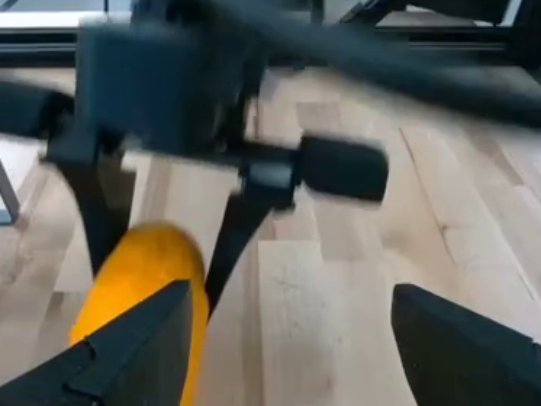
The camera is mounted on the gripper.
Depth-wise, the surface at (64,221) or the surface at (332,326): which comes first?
surface at (332,326)

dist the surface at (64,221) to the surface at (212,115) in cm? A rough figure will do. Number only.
22

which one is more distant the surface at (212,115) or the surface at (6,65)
surface at (6,65)

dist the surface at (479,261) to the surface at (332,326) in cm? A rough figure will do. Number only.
12

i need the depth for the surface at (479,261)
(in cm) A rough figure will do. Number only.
32

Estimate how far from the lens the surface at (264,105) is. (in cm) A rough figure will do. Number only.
47

